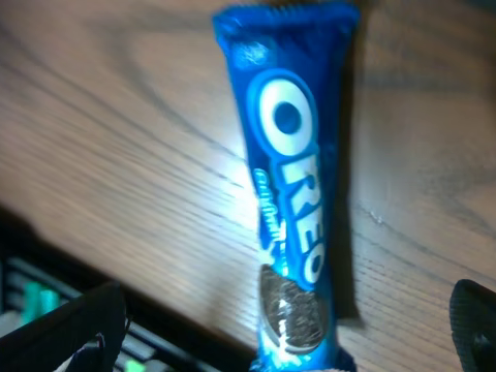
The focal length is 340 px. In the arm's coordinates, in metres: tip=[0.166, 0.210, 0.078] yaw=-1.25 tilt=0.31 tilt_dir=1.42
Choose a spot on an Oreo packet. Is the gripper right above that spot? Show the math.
Oreo packet: at (283, 44)
Spot straight below the gripper: (315, 234)
Offset right in the image ~ -0.015 m
Offset up in the image ~ 0.075 m
Image right, in the arm's axes = (cos(yaw), sin(yaw)) = (cos(-1.25), sin(-1.25)) = (0.315, -0.949)
Image up, in the arm's axes = (-sin(yaw), cos(yaw)) = (0.949, 0.315)
Move = offset right * image right + offset up * image up = -0.015 * (0.315, -0.949) + 0.075 * (0.949, 0.315) = (0.066, 0.038) m
Goal = tip + move = (0.166, 0.210) + (0.066, 0.038) = (0.232, 0.248) m
Length of the move = sqrt(0.066**2 + 0.038**2) = 0.076 m
Lined up (within 0.02 m)? 0.076 >= 0.02, so no
